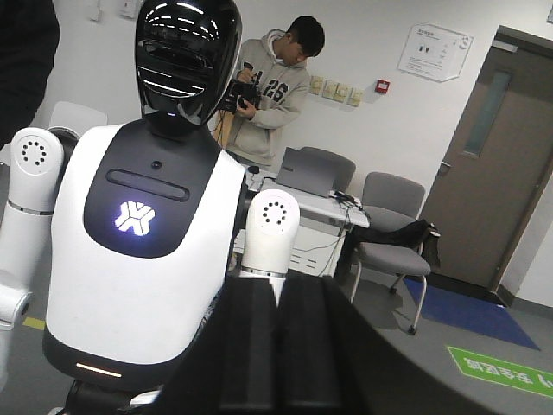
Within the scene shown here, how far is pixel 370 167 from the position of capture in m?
3.48

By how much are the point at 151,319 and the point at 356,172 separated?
9.697ft

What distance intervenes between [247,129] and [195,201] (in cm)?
195.8

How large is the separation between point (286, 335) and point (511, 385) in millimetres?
3064

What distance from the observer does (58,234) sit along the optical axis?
0.69 meters

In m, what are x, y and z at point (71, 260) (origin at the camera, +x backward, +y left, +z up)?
(-0.679, 0.322, -0.105)

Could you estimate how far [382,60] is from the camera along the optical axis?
129.31 inches

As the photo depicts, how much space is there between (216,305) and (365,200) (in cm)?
305.8

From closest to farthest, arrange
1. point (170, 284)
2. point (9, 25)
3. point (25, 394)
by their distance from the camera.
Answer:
1. point (170, 284)
2. point (9, 25)
3. point (25, 394)

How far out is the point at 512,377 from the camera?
2.66m

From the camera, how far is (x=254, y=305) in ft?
0.33

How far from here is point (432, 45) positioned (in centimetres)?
325.0

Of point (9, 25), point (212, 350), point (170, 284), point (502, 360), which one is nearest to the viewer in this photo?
point (212, 350)

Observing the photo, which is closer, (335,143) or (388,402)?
(388,402)

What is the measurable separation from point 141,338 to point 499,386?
8.386 feet

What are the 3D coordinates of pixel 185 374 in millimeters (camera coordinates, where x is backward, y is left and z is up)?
(-81, 17, -34)

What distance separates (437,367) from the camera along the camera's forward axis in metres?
2.52

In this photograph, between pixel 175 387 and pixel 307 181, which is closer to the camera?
pixel 175 387

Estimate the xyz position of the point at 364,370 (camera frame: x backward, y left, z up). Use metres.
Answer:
(-0.075, -0.016, -0.031)

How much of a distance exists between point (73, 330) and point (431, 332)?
271.8 centimetres

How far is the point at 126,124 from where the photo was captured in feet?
2.40

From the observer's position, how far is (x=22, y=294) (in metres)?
0.80

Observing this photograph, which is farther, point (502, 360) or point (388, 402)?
point (502, 360)
